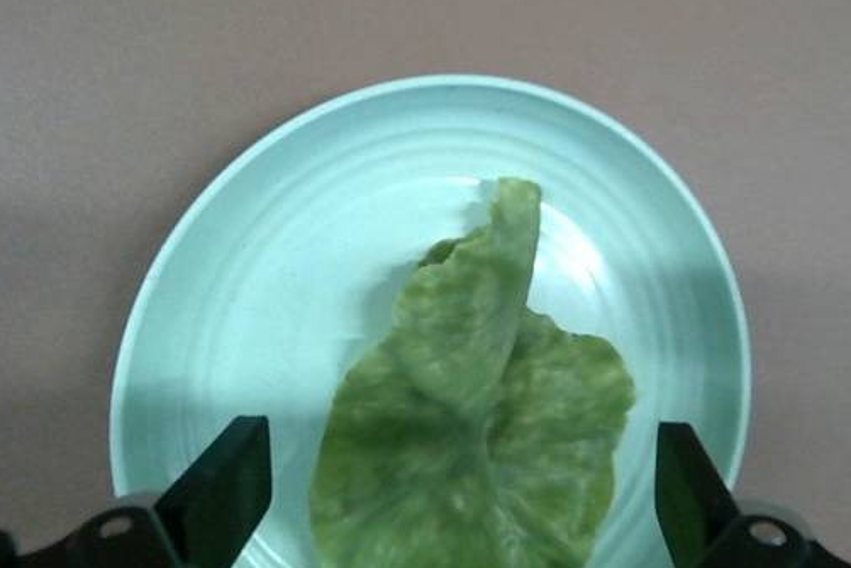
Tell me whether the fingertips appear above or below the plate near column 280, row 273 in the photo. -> below
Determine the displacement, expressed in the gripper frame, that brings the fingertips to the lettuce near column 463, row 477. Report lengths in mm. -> 3 millimetres to the left / 30 millimetres down / 45 millimetres forward
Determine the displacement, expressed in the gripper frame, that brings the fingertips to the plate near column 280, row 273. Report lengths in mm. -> 60 millimetres to the left / 37 millimetres up / 43 millimetres forward
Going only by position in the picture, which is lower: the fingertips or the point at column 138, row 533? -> the point at column 138, row 533
